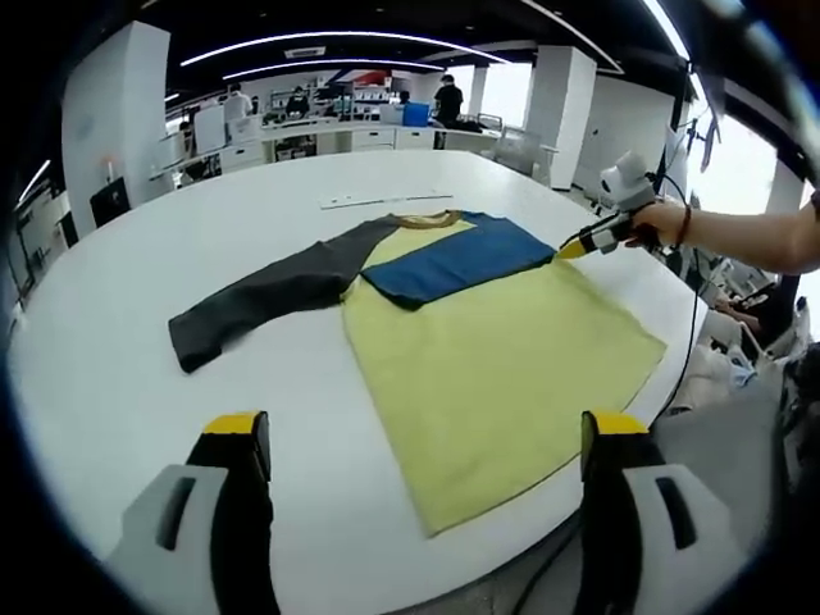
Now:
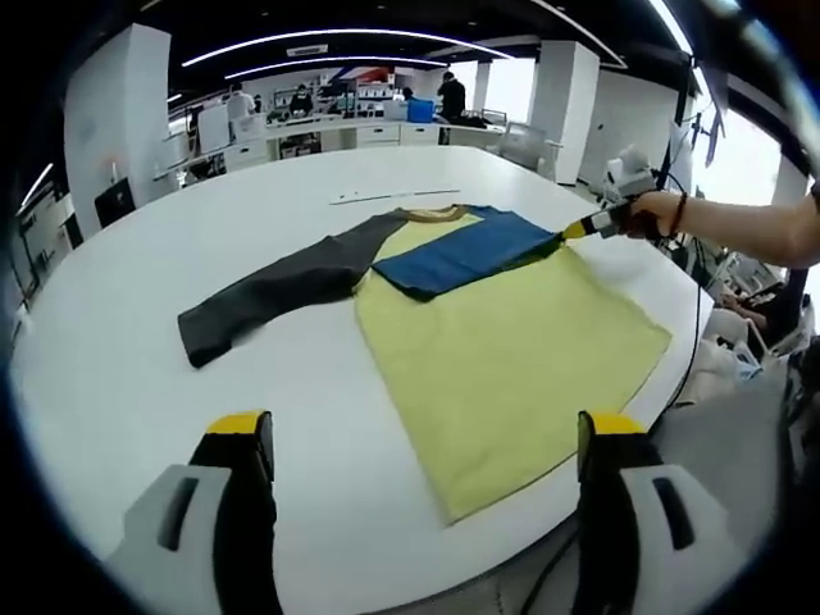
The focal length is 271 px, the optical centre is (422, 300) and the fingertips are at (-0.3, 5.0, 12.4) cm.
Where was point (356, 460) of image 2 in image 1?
[342, 468]
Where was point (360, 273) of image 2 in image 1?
[349, 280]
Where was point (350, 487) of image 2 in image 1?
[336, 495]
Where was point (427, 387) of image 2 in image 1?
[413, 397]
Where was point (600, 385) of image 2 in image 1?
[593, 393]
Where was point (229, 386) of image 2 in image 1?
[221, 390]
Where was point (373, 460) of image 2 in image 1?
[358, 469]
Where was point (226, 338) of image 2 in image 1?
[216, 343]
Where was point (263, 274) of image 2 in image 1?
[253, 280]
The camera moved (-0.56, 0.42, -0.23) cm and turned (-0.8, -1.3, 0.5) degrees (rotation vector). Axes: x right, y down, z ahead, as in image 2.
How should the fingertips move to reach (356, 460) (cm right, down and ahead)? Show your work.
Same point in image 1: (342, 468)
Lens distortion: too large to triangulate
Depth by eye ≈ 16.2 cm
Right of the camera ≈ -4.6 cm
Down from the camera ≈ 11.2 cm
Offset = (right, down, depth) − fingertips = (-4.6, 11.2, 16.2) − (-0.3, 5.0, 12.4) = (-4.3, 6.2, 3.8) cm
Between the fingers? no
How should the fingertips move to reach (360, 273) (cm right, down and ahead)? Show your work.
Same point in image 1: (349, 280)
Lens distortion: small
Corrected for the turn = (349, 280) rotated by (0.8, 1.3, -0.5) degrees = (355, 277)
Shift in x = 355 − 360 = -5 px, too small to triangulate
Depth by eye ≈ 30.4 cm
Right of the camera = (x − centre x) × depth ÷ focal length = (360 − 422) × 30.4 ÷ 271 = -7.0 cm
Down from the camera = (y − centre y) × depth ÷ focal length = (273 − 300) × 30.4 ÷ 271 = -3.0 cm
Offset = (right, down, depth) − fingertips = (-7.0, -3.0, 30.4) − (-0.3, 5.0, 12.4) = (-6.7, -8.0, 18.0) cm
Between the fingers? no
